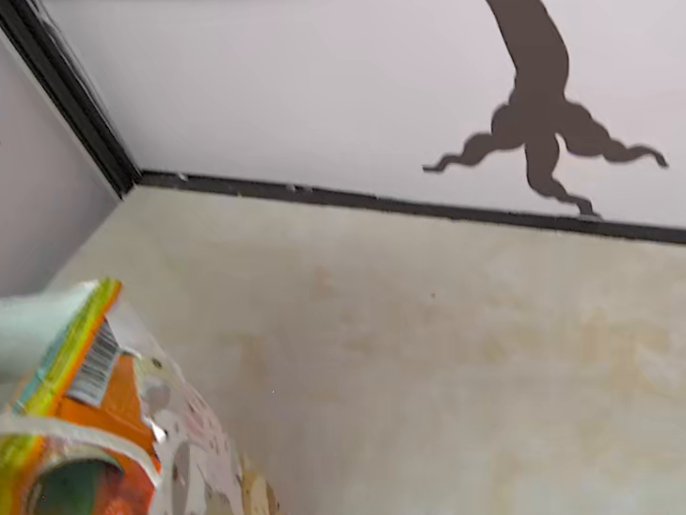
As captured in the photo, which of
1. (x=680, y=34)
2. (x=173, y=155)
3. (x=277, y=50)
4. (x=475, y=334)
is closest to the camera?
(x=680, y=34)

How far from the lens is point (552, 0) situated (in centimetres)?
51.0

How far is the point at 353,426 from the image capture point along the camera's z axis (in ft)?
1.790

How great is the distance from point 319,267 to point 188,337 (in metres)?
0.147

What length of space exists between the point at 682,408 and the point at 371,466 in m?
0.248

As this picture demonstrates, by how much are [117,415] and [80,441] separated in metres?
0.021

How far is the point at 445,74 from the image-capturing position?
606 millimetres

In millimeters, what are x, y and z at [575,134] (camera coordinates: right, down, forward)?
(226, -112, 581)

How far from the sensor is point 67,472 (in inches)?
11.81

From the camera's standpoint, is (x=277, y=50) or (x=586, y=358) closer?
(x=586, y=358)

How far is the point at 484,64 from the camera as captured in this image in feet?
1.901

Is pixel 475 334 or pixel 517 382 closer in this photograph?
pixel 517 382

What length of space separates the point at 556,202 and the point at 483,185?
0.081m

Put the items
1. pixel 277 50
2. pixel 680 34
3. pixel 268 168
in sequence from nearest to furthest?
pixel 680 34
pixel 277 50
pixel 268 168

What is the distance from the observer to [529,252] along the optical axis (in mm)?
604

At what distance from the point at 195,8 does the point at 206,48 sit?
0.044 meters

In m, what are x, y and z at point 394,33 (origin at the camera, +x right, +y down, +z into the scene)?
(0.053, -0.201, 0.601)

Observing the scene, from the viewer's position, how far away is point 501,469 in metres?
0.475

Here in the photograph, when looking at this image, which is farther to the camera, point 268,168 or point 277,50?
point 268,168

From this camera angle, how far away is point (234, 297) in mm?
695

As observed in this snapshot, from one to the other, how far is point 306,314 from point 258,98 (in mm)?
249

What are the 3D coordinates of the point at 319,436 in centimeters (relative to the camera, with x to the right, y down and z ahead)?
(-1.6, 14.0, 54.9)

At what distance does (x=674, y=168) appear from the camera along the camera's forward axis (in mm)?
555
